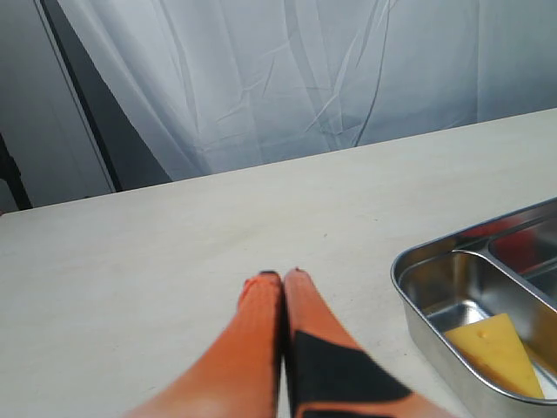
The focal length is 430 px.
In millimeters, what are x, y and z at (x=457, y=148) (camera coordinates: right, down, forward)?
(260, -59, 624)

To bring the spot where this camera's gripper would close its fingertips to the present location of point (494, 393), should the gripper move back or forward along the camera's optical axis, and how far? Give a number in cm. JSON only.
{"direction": "forward", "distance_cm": 11.0}

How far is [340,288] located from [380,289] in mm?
36

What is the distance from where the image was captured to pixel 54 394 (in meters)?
0.352

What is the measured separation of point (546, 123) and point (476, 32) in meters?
0.184

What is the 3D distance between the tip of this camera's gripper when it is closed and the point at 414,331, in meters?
0.240

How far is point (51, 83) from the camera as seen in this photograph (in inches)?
35.45

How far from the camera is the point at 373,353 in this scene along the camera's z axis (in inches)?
13.17

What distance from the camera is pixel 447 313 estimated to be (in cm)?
35.8

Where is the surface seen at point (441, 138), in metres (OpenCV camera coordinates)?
(0.252, -0.077, 0.659)

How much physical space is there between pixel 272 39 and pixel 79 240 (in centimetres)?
41.9

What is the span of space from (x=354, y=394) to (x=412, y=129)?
0.769m

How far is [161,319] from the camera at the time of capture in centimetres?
40.8

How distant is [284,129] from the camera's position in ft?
2.491

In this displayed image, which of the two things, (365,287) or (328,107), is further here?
(328,107)

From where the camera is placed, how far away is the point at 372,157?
64.5cm

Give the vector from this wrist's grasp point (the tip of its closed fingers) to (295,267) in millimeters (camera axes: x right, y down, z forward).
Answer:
(17, 49, 322)

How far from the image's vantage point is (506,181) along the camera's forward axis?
1.709 feet

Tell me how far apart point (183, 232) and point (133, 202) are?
0.142 m

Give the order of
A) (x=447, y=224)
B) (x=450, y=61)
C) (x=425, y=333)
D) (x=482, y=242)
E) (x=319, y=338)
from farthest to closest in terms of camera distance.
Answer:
(x=450, y=61), (x=447, y=224), (x=482, y=242), (x=425, y=333), (x=319, y=338)

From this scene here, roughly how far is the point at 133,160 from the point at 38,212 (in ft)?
1.159

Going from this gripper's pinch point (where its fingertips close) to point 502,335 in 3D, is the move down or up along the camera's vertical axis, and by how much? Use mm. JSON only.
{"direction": "down", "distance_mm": 67}

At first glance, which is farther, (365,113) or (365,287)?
(365,113)

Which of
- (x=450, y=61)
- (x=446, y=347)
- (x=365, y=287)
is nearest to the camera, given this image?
(x=446, y=347)

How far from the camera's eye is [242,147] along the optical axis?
768 millimetres

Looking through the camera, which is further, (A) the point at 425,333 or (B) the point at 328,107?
(B) the point at 328,107

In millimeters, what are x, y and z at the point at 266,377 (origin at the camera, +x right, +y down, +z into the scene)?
(-2, 30, 69)
